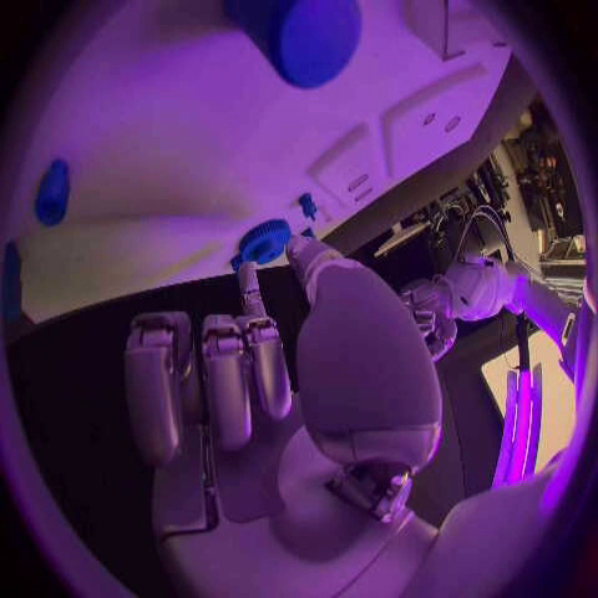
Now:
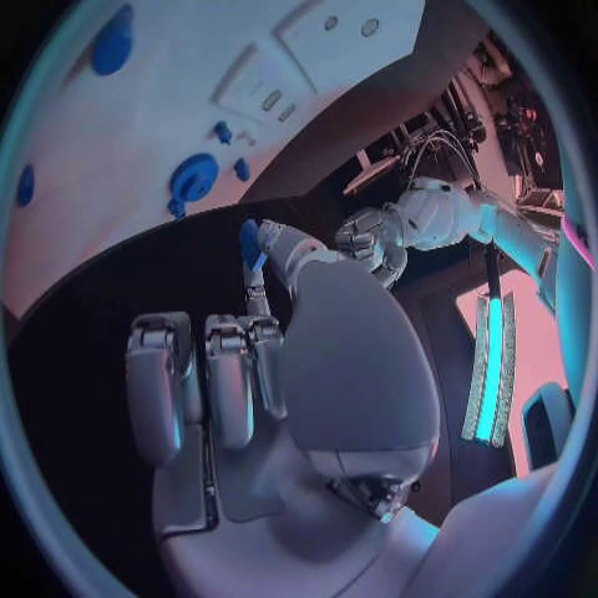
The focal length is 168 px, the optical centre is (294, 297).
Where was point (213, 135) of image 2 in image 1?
[296, 205]
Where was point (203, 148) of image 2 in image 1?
[282, 215]
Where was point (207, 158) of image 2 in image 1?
[284, 226]
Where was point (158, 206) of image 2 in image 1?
[222, 259]
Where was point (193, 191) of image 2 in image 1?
[264, 255]
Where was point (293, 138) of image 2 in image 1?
[355, 213]
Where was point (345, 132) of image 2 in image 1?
[396, 207]
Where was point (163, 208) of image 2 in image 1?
[226, 262]
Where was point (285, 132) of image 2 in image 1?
[352, 208]
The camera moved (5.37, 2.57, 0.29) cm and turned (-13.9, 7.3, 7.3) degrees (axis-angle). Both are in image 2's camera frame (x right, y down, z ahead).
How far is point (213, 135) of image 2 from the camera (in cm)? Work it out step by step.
Same point in image 1: (296, 205)
Lens distortion: too large to triangulate
Depth ~ 12.9 cm
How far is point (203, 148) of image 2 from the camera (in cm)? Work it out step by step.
Same point in image 1: (282, 215)
Lens distortion: too large to triangulate
Depth ~ 13.5 cm
